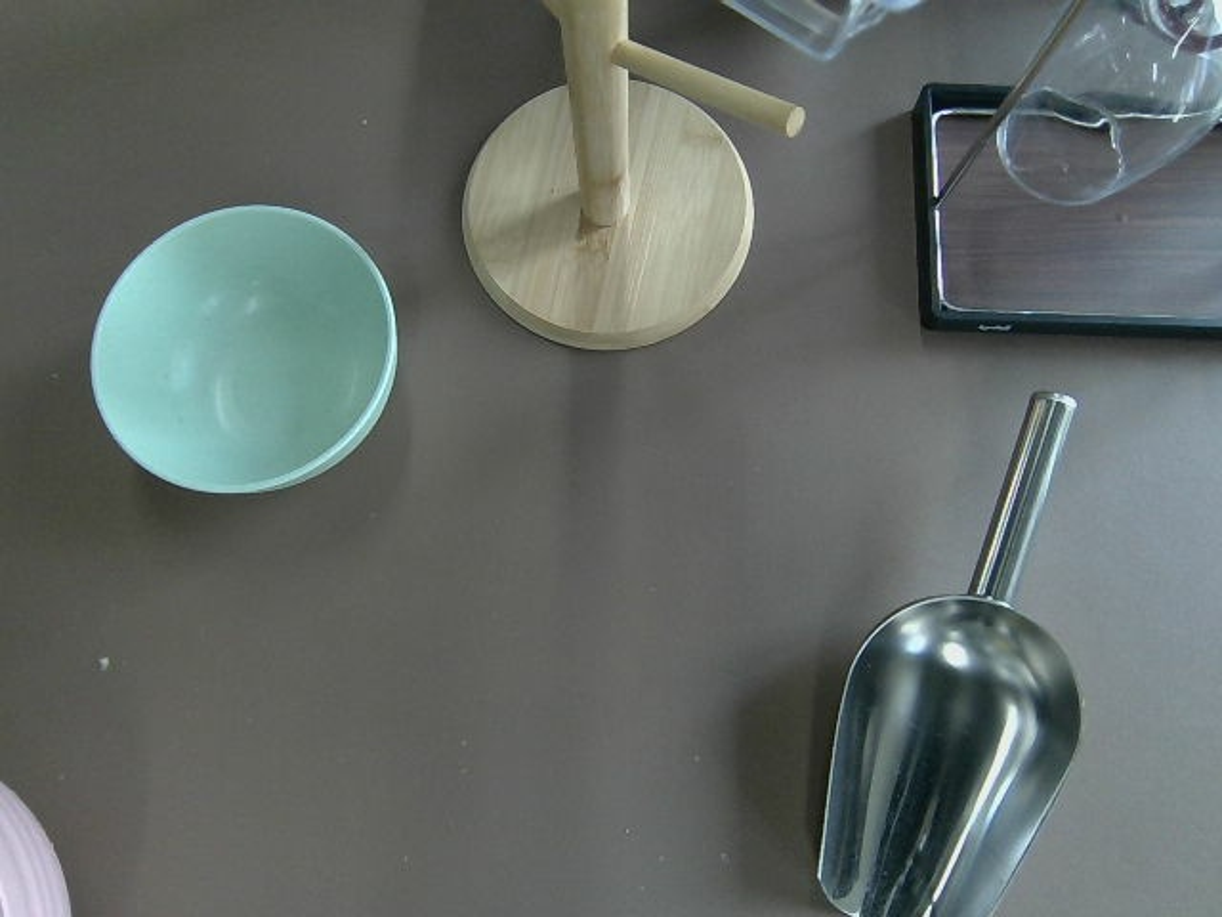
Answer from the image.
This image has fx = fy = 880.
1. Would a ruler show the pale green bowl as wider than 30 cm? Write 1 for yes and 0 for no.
0
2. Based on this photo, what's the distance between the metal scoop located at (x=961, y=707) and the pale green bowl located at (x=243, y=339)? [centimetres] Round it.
roughly 38 cm
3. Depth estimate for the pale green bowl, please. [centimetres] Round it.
Close to 43 cm.
